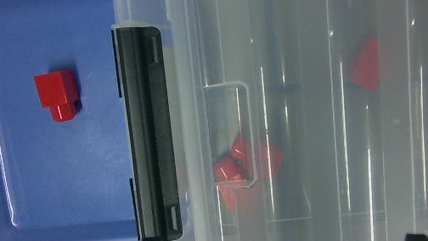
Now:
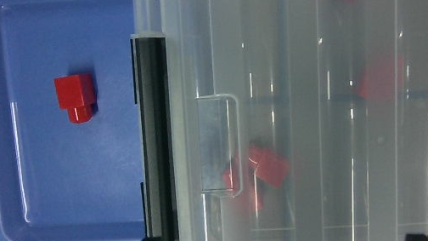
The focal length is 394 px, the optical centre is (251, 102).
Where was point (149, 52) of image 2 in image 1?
[131, 43]
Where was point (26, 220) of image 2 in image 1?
[13, 223]
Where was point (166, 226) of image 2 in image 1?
[159, 223]
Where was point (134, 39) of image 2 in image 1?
[115, 30]
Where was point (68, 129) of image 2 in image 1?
[52, 128]
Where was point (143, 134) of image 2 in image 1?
[130, 129]
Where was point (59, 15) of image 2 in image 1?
[37, 11]
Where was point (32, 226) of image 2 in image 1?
[20, 230]
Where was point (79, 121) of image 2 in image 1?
[63, 119]
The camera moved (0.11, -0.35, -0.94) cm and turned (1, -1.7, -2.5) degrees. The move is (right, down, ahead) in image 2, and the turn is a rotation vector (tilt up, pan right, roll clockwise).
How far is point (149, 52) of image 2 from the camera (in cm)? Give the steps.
Match in image 1: (131, 43)
Lens distortion: small
Corrected for the turn = (131, 43) rotated by (-1, 1.7, 2.5) degrees = (146, 46)
Disparity in y = 46 - 52 = -6 px, too small to triangulate
Depth by eye ≈ 30.0 cm
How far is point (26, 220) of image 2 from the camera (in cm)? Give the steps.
Match in image 1: (13, 223)
Lens distortion: small
Corrected for the turn = (13, 223) rotated by (-1, 1.7, 2.5) degrees = (22, 218)
Disparity in x = 22 - 26 = -4 px, too small to triangulate
Depth by eye ≈ 49.8 cm
